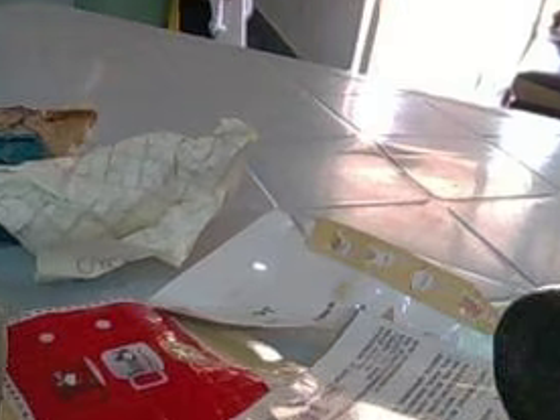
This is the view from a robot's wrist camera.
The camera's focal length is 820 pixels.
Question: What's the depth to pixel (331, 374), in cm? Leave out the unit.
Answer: 28.1

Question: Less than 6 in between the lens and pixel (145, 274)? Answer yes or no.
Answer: no

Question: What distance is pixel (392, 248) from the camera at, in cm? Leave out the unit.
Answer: 35.5

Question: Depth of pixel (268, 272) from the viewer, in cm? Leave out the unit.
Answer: 35.0

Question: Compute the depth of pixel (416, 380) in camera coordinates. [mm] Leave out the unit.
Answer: 282

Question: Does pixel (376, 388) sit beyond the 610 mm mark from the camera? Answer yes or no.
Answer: no

